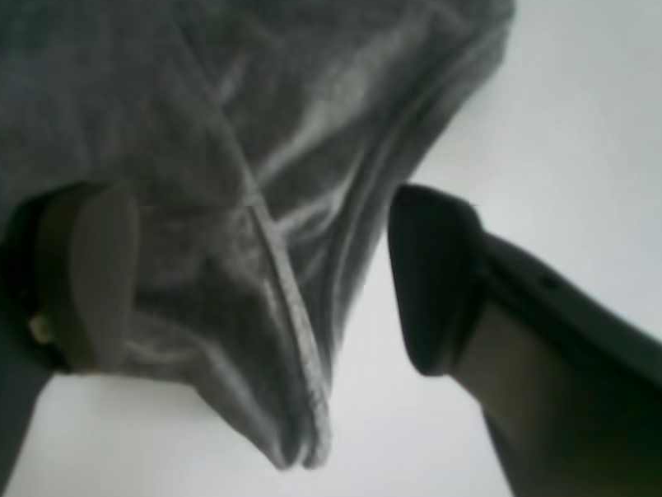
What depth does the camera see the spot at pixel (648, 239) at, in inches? ~9.4 in
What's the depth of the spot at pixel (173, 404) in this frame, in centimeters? ~19.0 cm
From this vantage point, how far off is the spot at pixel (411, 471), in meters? ~0.228 m
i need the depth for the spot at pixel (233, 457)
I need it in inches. ~8.0 in
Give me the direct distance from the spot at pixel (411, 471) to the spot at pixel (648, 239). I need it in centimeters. ~15.7 cm
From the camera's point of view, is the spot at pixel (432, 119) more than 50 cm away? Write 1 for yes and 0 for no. 0
